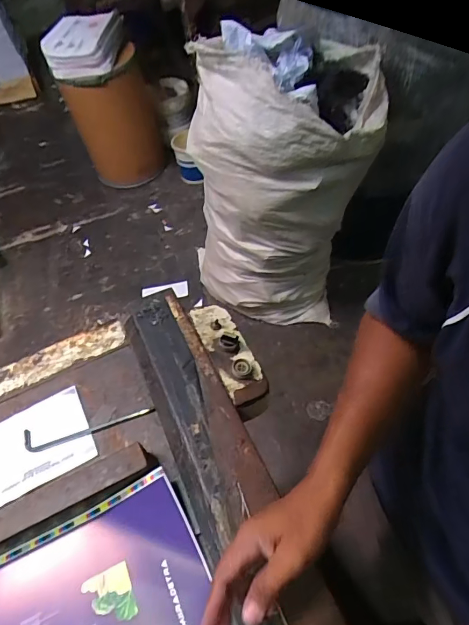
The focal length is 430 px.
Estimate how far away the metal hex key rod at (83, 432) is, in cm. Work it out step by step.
Edge pixels: (23, 434), (154, 412)
True span ≈ 18.6 cm
Apparent span = √((154 - 23)² + (434 - 412)²) = 133 px
Distance from the camera = focal length × true span / apparent span = 430 × 18.6 / 133 = 60.1 cm
